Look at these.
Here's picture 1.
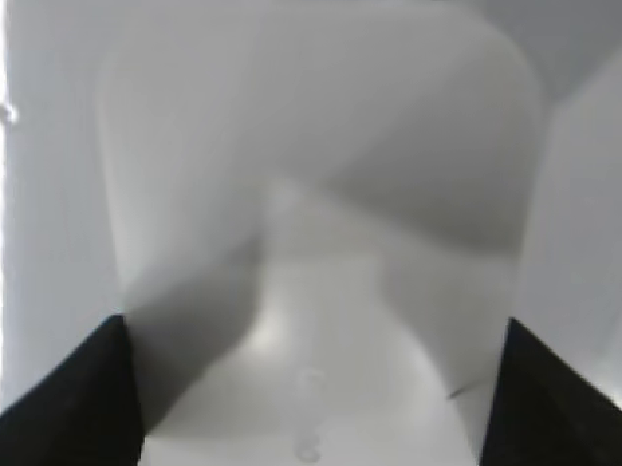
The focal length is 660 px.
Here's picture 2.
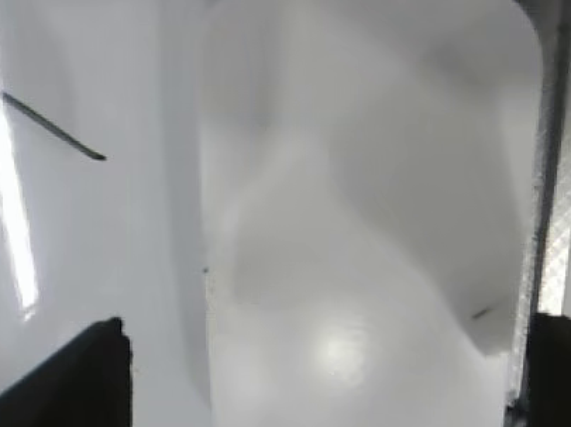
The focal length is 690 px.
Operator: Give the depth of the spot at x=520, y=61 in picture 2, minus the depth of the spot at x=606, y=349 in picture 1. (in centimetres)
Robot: -7.2
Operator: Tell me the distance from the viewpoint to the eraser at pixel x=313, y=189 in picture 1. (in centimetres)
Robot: 9.5
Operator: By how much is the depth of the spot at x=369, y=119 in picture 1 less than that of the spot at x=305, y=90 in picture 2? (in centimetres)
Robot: 3.6
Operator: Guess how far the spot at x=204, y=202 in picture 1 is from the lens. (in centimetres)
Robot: 9.7
